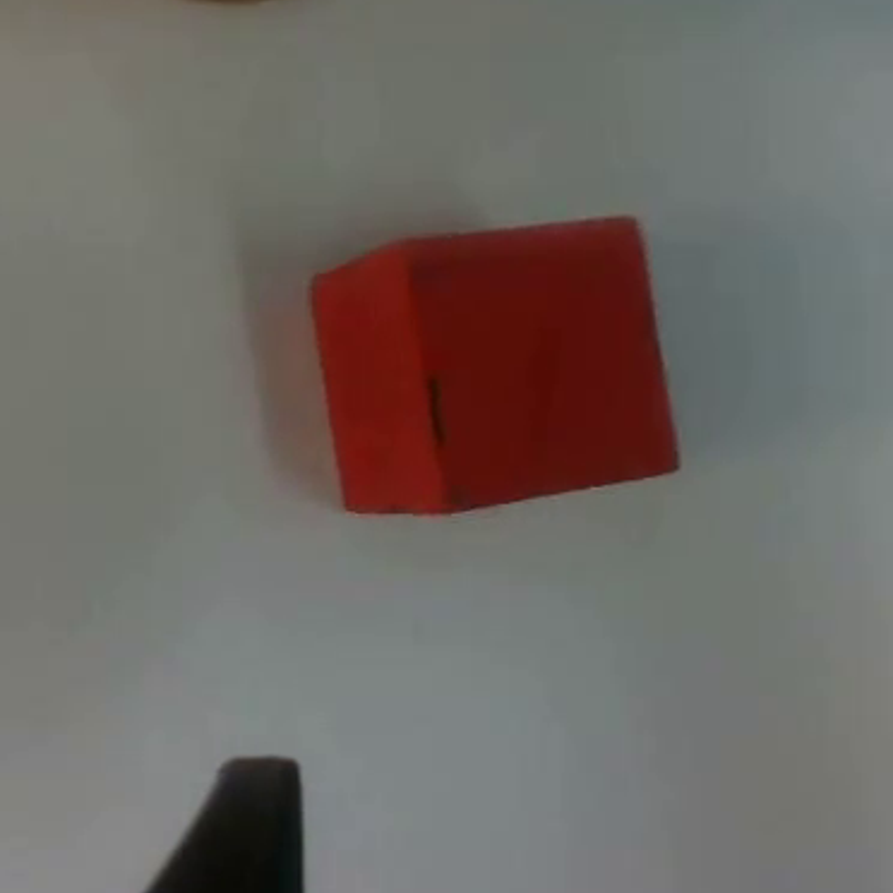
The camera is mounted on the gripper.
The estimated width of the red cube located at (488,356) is 2.6 inches.
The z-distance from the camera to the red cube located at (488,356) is 10.0 inches.
